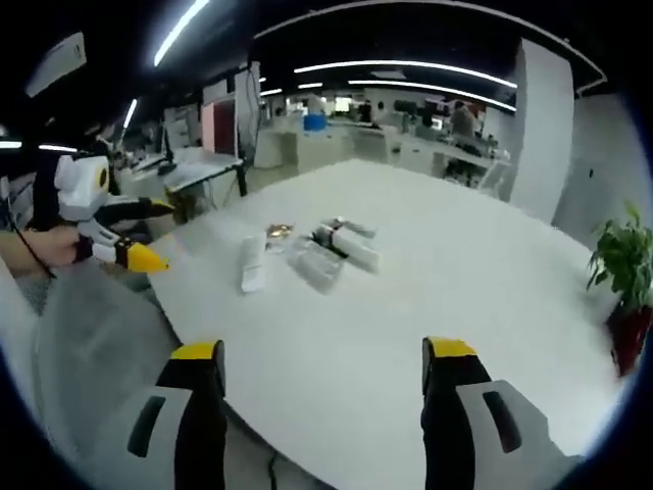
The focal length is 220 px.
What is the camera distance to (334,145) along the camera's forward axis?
100.00 inches

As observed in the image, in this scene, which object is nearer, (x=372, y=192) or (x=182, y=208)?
(x=372, y=192)

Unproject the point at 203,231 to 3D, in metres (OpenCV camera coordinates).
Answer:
(-0.340, -0.043, 0.551)

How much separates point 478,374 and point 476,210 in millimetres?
828

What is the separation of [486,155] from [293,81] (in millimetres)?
4382

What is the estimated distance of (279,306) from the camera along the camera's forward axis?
0.342 meters

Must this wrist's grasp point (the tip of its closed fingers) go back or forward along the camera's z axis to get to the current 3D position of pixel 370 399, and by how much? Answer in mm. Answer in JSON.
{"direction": "forward", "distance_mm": 85}

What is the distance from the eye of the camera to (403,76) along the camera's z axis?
345.6 cm

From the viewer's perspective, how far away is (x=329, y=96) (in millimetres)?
4259

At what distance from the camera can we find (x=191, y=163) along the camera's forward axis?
73.6 centimetres

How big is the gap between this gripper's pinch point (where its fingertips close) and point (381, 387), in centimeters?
17.1

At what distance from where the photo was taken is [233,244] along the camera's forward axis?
0.495m

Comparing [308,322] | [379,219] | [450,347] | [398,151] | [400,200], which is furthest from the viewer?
[398,151]

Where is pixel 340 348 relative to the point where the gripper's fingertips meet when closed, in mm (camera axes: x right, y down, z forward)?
(13, 88, 151)

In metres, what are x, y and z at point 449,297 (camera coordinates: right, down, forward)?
(0.236, 0.095, 0.345)

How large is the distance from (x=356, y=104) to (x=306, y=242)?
5.159 meters

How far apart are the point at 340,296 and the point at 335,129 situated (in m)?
3.143

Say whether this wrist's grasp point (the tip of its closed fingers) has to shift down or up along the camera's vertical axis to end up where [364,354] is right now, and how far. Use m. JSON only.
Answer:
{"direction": "down", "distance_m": 0.095}

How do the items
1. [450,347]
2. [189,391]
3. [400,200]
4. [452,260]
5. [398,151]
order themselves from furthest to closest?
[398,151], [400,200], [452,260], [450,347], [189,391]

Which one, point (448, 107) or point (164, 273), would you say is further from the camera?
point (448, 107)

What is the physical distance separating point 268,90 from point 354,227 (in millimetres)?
5227

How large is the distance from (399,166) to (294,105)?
140.86 inches

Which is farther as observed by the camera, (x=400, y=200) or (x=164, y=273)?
(x=400, y=200)

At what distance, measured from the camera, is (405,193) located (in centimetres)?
76.5

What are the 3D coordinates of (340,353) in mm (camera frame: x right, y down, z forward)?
(24, 148, 272)

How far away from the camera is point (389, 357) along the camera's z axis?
0.262 m

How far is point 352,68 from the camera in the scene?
148.29 inches
